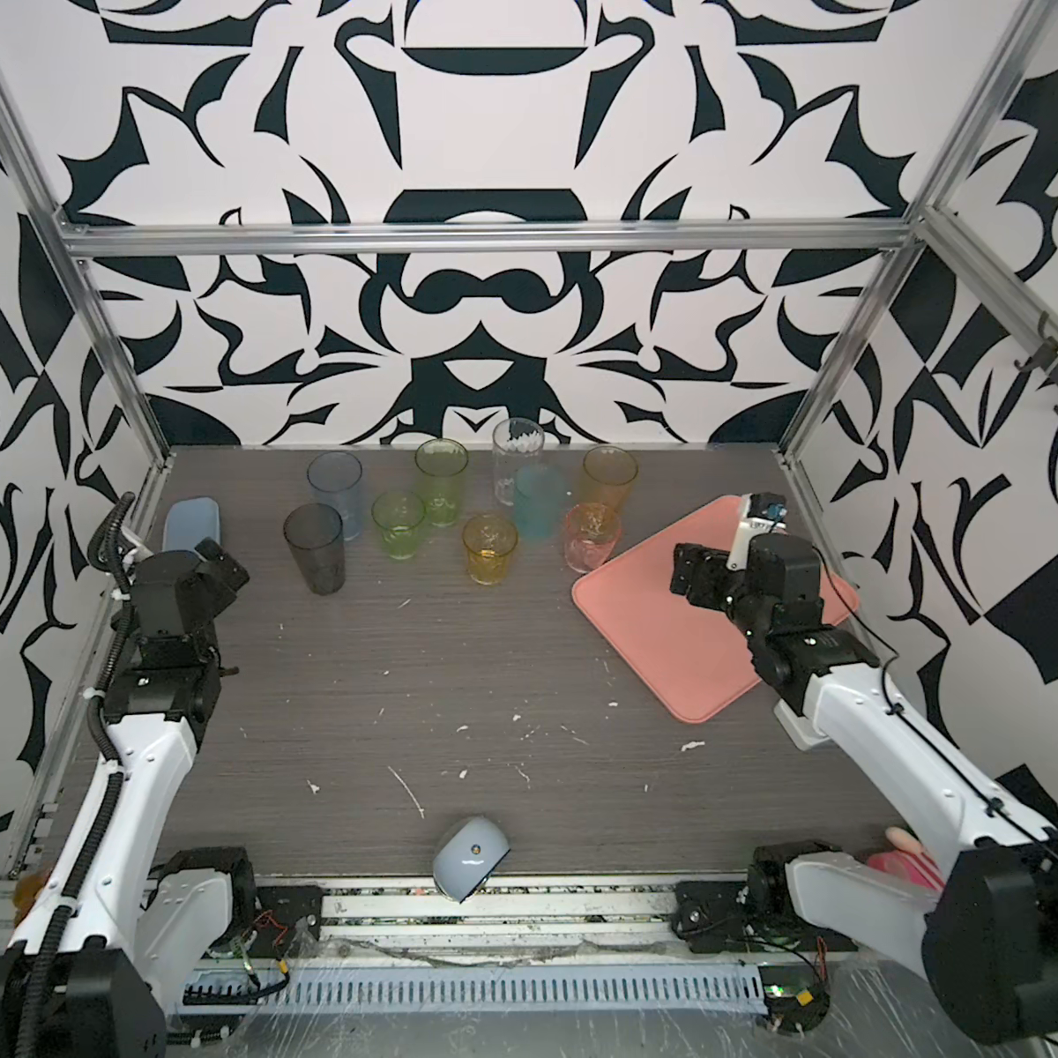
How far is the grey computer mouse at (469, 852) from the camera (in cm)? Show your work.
Real span ≈ 9.5 cm
Opposite edges: (437, 884), (501, 821)
Span in pixels = √((501 − 437)² + (884 − 821)²) = 90 px
Focal length ≈ 670 px
Depth = focal length × real span ÷ span in pixels = 670 × 9.5 ÷ 90 = 70.7 cm
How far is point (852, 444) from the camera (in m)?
1.119
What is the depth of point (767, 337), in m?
1.120
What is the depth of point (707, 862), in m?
0.802
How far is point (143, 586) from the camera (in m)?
0.586
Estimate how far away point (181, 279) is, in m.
1.021
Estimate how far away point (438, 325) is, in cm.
110.1
